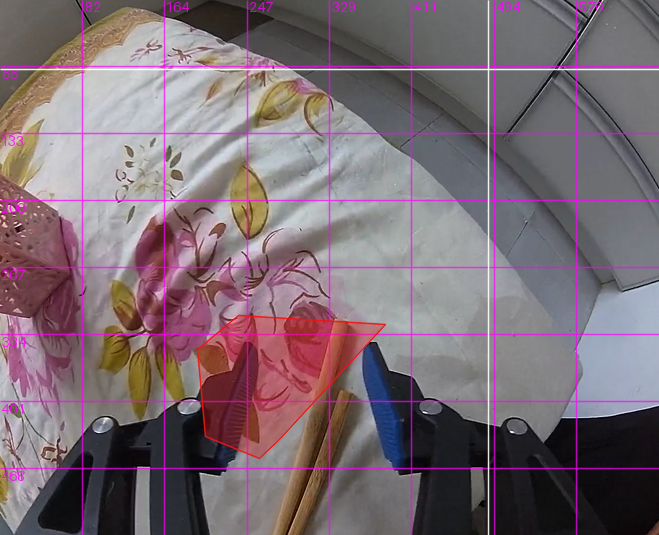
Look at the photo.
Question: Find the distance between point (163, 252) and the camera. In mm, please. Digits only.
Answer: 163

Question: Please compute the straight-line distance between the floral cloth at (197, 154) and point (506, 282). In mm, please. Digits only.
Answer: 217

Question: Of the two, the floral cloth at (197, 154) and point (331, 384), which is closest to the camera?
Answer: point (331, 384)

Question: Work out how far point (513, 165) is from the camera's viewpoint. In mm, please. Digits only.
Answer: 531

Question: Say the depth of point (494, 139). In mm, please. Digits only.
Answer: 513

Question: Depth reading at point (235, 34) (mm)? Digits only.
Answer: 657

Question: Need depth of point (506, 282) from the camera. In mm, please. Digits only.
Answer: 160

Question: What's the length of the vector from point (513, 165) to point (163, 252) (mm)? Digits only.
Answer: 658

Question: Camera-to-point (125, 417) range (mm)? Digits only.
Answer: 135

